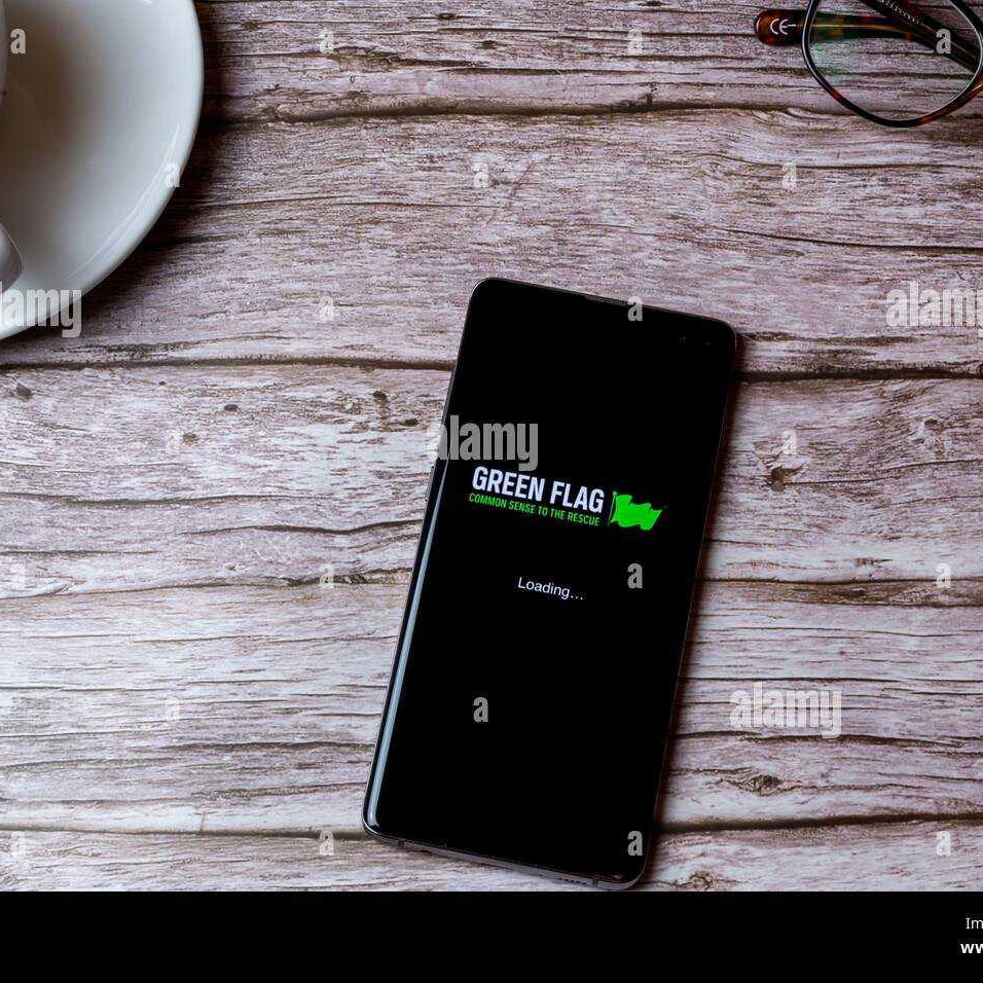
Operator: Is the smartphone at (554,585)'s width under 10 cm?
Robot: Yes.
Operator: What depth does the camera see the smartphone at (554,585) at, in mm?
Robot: 390 mm.
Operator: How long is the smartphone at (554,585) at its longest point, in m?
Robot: 0.160 m.
